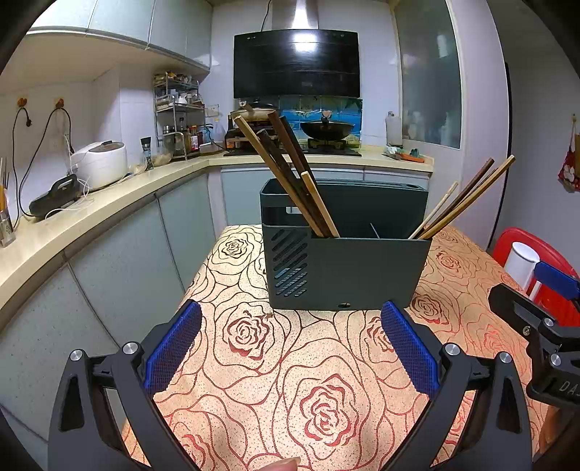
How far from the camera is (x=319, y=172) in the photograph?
3.474ft

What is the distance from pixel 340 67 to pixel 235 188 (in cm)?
106.1

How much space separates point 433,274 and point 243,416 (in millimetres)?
382

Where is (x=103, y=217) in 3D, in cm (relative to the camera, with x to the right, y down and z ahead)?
(-49.6, -6.1, 43.9)

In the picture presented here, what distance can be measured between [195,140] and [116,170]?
2.180 feet

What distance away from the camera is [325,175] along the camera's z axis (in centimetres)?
106.1

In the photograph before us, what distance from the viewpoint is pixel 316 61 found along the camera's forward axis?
1.106 m

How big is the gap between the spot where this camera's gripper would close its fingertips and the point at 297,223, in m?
0.129

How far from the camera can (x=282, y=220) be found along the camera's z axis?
0.808 feet

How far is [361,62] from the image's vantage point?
1.157 meters

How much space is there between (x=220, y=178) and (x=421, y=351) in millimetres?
1189

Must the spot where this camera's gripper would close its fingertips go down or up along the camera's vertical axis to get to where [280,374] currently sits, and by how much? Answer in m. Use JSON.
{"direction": "down", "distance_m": 0.110}

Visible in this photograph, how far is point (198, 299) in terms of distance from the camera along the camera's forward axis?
1.051 ft

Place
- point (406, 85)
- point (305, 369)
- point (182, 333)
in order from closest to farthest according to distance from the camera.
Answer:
point (182, 333) < point (305, 369) < point (406, 85)

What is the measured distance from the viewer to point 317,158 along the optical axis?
1.035 m

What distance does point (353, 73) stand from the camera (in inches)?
44.34

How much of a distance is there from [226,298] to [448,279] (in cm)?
39.4

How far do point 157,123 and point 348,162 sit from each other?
1159mm

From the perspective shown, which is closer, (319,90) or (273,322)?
(273,322)

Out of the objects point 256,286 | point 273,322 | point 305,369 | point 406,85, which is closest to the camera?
point 305,369

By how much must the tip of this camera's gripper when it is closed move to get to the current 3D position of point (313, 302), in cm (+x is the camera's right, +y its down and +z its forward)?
(3.3, 4.9, 16.4)

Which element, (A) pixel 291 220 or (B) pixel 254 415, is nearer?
(B) pixel 254 415

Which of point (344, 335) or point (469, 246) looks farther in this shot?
point (469, 246)

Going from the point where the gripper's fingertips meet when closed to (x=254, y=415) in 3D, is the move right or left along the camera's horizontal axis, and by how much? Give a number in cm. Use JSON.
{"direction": "left", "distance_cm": 3.4}

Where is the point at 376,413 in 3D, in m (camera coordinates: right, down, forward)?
(0.086, 0.171, 0.159)

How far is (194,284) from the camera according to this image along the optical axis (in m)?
0.350

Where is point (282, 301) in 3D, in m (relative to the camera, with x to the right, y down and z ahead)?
(-0.009, 0.082, 0.297)
